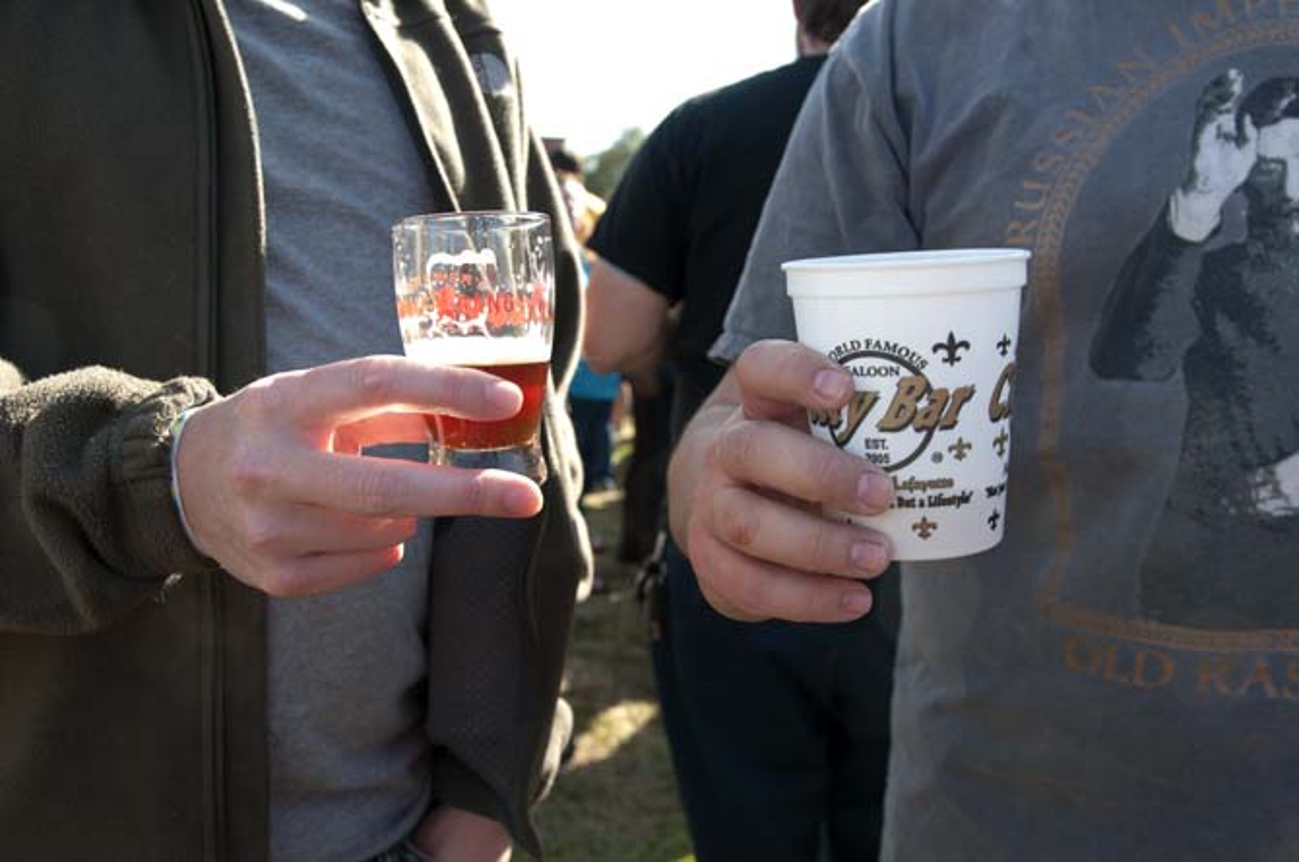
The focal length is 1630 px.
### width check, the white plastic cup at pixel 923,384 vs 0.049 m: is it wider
Yes.

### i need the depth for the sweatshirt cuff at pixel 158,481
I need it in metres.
Around 0.606 m.

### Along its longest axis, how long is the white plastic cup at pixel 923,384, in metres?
Around 0.118 m.

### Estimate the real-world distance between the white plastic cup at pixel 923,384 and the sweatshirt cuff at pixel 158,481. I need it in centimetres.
Around 29.0 cm.

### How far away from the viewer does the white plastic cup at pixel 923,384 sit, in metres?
Around 0.623 m.

